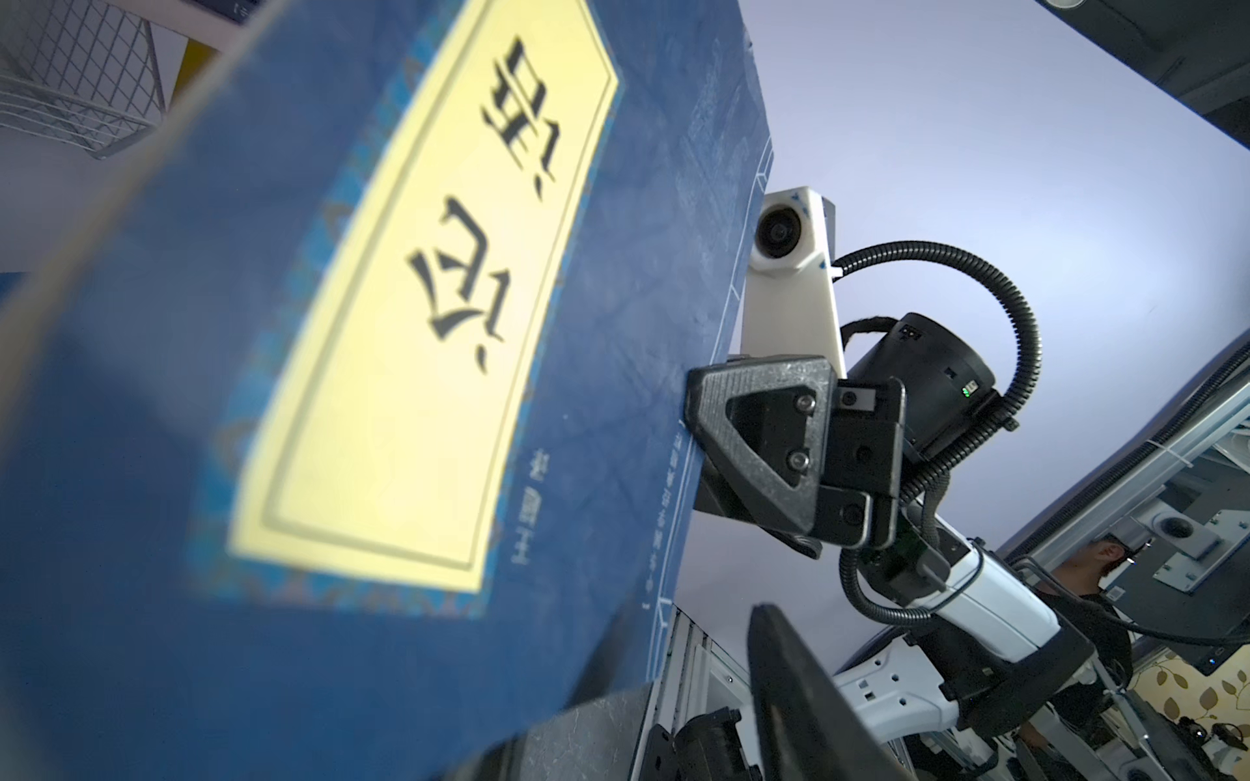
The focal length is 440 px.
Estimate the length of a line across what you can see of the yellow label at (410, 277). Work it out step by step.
True span: about 3.1 cm
Opposite edges: (334, 257), (544, 314)
Span in the image = sqrt((544 - 334)^2 + (314 - 257)^2) = 218 px
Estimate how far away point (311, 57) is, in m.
0.04
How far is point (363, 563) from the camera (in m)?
0.05
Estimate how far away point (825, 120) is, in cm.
59.2
